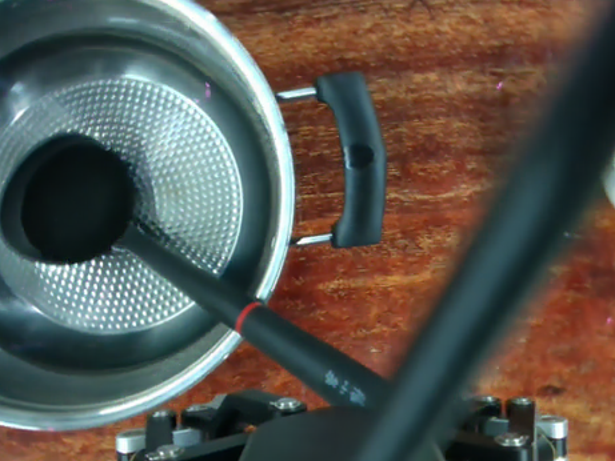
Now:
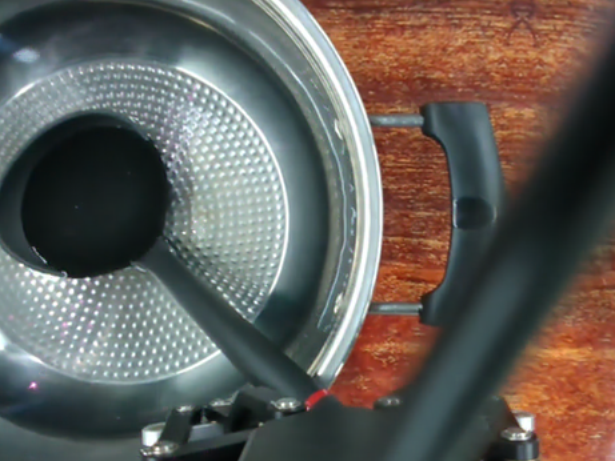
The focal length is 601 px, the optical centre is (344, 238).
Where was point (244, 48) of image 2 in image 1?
[184, 54]
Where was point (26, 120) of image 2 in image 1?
[26, 135]
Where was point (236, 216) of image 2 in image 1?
[200, 191]
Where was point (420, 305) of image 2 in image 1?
[331, 234]
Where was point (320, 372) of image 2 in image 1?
[259, 294]
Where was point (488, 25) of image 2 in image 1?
[390, 8]
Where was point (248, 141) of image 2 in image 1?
[202, 129]
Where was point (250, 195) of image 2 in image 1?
[208, 172]
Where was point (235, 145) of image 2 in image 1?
[192, 133]
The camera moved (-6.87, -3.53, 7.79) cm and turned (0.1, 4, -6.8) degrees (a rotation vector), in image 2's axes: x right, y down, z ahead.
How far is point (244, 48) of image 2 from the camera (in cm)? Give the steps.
Same point in image 1: (184, 54)
Lens distortion: small
Without the rotation = (184, 54) rotated by (-0.1, -4, 6.8) degrees = (162, 31)
Disparity in x = 162 - 244 = -82 px
Pixels from centre = 162 - 344 = -182 px
Depth = (focal length × move right - pixels from centre × move ahead) / disparity = (601 × (-6.87) - (-182) × 7.79) / (-82) = (-4128.87 - (-1417.78)) / (-82) = -2711.09 / (-82) = 33.1 cm
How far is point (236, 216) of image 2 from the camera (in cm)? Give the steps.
Same point in image 1: (200, 191)
Lens distortion: small
Without the rotation = (200, 191) rotated by (-0.1, -4, 6.8) degrees = (162, 172)
Disparity in x = 162 - 236 = -74 px
Pixels from centre = 162 - 344 = -182 px
Depth = (focal length × move right - pixels from centre × move ahead) / disparity = (601 × (-6.87) - (-182) × 7.79) / (-74) = (-4128.87 - (-1417.78)) / (-74) = -2711.09 / (-74) = 36.6 cm
